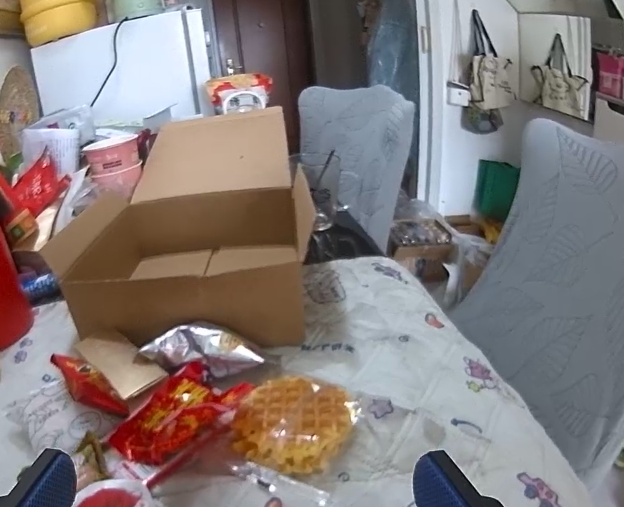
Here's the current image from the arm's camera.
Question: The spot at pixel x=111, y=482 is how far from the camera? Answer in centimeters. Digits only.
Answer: 21

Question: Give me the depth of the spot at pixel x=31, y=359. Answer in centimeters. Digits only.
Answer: 36

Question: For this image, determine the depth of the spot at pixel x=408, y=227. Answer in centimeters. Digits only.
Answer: 193

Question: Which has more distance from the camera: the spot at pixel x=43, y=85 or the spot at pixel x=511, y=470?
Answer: spot at pixel x=43, y=85

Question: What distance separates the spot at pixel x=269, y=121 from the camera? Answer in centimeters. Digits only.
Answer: 69

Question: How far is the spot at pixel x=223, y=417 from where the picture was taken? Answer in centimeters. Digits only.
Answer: 25

